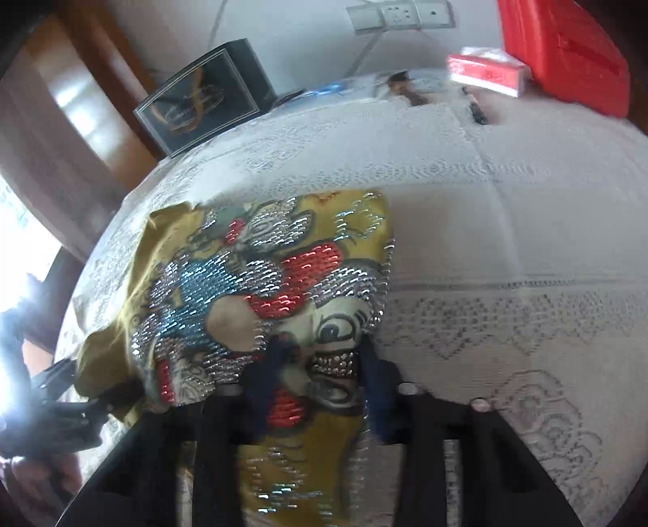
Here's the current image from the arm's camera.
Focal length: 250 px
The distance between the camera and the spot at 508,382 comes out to 86 mm.
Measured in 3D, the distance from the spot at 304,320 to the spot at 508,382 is 110 mm.
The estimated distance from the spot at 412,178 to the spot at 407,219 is 45 mm.
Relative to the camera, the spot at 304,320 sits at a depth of 126 mm.
